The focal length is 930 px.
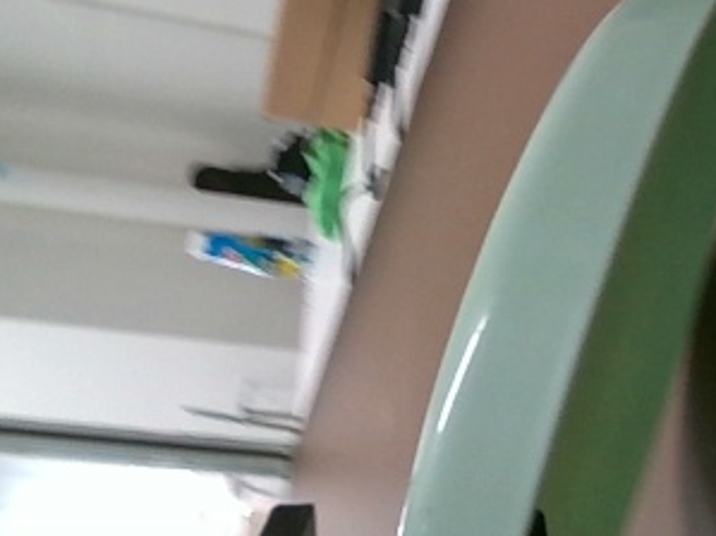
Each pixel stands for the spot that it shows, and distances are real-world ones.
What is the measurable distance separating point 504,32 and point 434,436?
0.45m

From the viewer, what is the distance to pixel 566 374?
0.13 m

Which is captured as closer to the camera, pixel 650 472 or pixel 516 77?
pixel 650 472

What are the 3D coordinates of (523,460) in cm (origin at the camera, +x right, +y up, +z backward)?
(2.4, -2.7, -13.2)

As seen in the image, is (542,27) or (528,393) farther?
(542,27)

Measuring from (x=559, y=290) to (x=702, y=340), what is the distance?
15.5 cm

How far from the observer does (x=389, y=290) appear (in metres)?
0.82

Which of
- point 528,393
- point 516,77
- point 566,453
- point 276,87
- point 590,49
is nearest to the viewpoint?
point 528,393

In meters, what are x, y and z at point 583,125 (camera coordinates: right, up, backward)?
(0.036, 0.023, -0.144)

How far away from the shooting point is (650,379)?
0.27m

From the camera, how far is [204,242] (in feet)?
5.06

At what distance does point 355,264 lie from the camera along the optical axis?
1.06 metres

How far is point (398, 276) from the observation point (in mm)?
776

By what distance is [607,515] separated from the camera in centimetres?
27.1

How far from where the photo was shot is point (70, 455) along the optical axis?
1.39 meters

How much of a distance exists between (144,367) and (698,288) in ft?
8.78

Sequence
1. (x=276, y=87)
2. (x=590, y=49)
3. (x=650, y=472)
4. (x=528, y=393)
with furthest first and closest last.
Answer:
(x=276, y=87) > (x=650, y=472) > (x=590, y=49) > (x=528, y=393)

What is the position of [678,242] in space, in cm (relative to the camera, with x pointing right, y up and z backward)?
(9.0, 0.7, -25.1)

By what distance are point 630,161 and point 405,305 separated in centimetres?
60.3

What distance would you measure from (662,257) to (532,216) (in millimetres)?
121

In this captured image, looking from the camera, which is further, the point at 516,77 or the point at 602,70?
the point at 516,77

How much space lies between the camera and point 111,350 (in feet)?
9.14

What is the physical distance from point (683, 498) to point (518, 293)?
16.9cm
